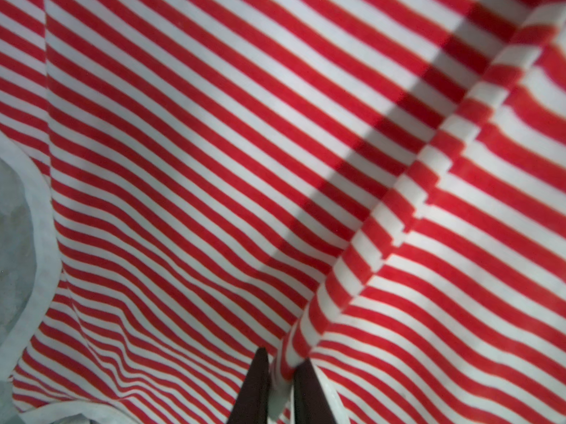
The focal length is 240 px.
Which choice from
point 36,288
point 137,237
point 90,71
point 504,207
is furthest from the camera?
point 36,288

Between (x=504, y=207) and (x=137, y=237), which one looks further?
(x=137, y=237)

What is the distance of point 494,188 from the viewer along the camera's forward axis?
7.1cm

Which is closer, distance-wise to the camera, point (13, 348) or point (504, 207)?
point (504, 207)

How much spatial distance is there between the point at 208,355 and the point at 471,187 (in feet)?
0.468

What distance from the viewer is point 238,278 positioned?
120 mm

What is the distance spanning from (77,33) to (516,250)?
174 millimetres

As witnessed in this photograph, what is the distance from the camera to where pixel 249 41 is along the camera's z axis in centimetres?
8.2

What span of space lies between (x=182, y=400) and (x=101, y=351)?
0.191 ft

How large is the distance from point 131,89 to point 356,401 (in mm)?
172

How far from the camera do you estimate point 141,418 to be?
15.8 cm

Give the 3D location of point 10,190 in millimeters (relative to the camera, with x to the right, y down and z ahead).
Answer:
(-154, -11, 135)

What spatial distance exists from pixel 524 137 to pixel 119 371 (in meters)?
0.219

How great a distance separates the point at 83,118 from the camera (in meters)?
0.109

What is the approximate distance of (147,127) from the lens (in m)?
0.102

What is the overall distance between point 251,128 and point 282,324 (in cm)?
8.8

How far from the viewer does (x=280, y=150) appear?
0.297 feet

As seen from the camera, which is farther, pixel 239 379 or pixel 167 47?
pixel 239 379

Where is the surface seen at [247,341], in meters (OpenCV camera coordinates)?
(-0.019, 0.064, 0.128)

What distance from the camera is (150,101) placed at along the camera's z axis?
9.8cm

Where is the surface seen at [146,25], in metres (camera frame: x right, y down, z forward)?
(-0.050, -0.064, 0.090)

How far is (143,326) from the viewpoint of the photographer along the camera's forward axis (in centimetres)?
14.0

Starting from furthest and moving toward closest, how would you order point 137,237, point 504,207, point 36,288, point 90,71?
point 36,288 > point 137,237 > point 90,71 > point 504,207
